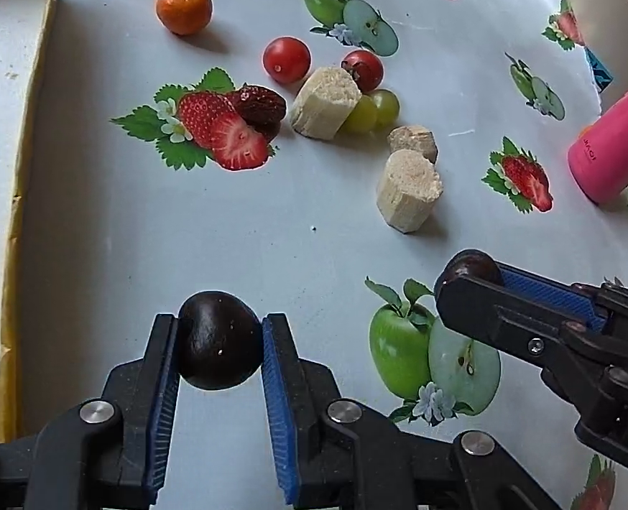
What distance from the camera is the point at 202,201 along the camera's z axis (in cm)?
20.9

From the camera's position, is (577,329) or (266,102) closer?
(577,329)

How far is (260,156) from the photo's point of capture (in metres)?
0.24

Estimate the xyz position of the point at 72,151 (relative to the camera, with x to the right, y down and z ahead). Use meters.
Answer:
(-0.115, -0.050, 0.186)

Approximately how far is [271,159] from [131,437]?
0.19m

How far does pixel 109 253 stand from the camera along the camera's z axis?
0.18 meters

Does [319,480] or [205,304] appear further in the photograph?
[205,304]

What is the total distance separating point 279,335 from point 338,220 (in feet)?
0.45

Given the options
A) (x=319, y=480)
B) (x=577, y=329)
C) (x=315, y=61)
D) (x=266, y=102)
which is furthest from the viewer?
(x=315, y=61)

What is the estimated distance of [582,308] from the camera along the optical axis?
14.6 centimetres

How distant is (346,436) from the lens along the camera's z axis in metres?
0.08

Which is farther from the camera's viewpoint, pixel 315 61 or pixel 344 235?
pixel 315 61

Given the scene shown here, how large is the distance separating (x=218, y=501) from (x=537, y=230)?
292 millimetres

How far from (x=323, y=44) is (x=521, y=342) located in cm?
25.9

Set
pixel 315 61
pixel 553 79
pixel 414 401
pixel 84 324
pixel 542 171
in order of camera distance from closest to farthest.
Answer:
pixel 84 324, pixel 414 401, pixel 315 61, pixel 542 171, pixel 553 79

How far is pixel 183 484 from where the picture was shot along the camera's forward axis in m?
0.15

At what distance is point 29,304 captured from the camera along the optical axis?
0.498 feet

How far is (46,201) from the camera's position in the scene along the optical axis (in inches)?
6.74

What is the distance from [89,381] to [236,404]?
0.200 feet

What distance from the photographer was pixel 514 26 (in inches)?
18.91

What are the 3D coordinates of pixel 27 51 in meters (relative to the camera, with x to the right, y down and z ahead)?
(-0.155, -0.113, 0.189)

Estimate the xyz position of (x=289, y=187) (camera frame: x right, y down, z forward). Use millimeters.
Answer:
(-13, -36, 236)

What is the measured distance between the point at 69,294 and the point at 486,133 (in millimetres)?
332
